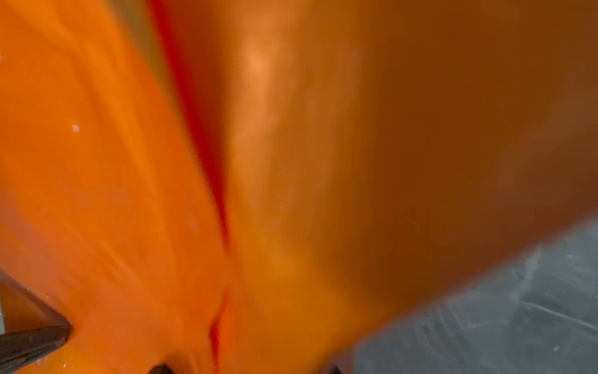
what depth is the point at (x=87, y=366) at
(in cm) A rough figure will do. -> 13 cm
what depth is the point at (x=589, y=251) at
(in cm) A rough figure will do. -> 20 cm
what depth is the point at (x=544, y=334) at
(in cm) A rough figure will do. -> 19 cm
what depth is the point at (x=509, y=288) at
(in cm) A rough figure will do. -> 19 cm
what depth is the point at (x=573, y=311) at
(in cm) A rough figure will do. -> 19 cm
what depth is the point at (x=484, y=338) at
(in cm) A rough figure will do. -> 19 cm
